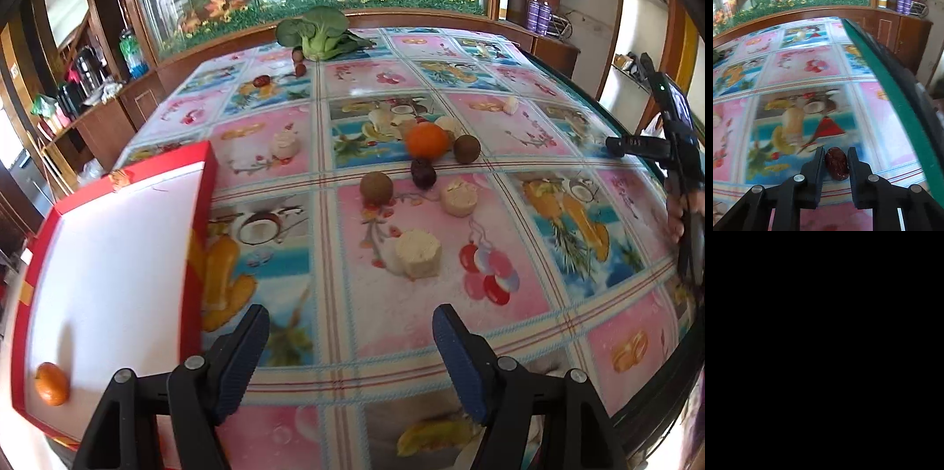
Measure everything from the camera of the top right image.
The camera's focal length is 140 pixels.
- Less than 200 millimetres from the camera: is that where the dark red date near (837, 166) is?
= yes
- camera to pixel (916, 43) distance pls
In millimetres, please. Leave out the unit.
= 1046
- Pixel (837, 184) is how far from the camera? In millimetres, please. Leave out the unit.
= 111
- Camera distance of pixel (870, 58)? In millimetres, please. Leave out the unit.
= 245
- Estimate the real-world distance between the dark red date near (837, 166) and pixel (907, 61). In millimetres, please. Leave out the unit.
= 1472
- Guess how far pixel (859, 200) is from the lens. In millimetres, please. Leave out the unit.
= 65
